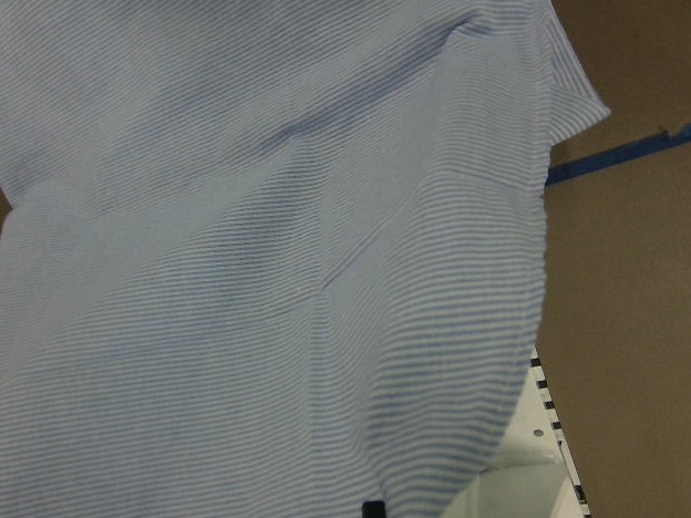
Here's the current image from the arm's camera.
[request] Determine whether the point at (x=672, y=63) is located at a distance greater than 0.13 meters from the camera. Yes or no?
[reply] Yes.
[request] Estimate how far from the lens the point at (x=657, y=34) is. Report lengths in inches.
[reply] Somewhere near 10.0 inches.
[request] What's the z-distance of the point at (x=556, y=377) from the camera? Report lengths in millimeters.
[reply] It's roughly 356 millimeters from the lens.
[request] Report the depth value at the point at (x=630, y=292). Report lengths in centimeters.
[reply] 31.7 centimeters or so.
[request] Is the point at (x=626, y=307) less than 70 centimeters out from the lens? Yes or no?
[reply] Yes.
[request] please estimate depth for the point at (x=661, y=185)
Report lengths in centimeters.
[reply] Roughly 28.6 centimeters from the viewpoint.
